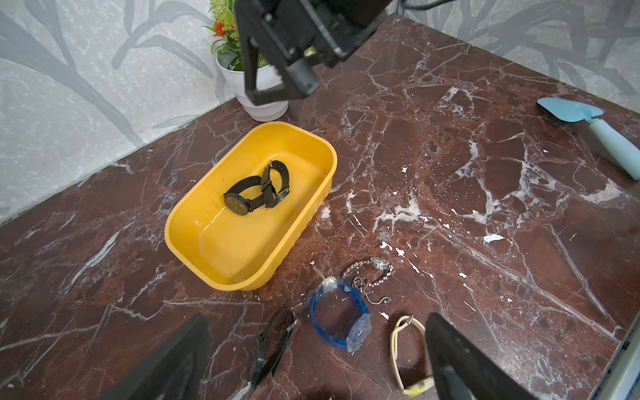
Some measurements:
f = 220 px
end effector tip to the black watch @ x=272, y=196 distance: 0.257 meters.
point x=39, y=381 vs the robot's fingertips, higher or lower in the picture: Lower.
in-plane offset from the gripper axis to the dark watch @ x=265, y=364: 0.062 meters to the left, then 0.193 meters down.
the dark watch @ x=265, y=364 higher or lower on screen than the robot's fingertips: Lower.
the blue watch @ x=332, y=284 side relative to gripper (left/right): Right.
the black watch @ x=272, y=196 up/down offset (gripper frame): 0.061 meters down.
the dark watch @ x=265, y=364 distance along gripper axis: 0.090 meters.
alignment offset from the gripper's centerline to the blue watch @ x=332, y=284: 0.018 meters to the right, then 0.138 meters down.
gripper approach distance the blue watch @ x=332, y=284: 0.152 meters.
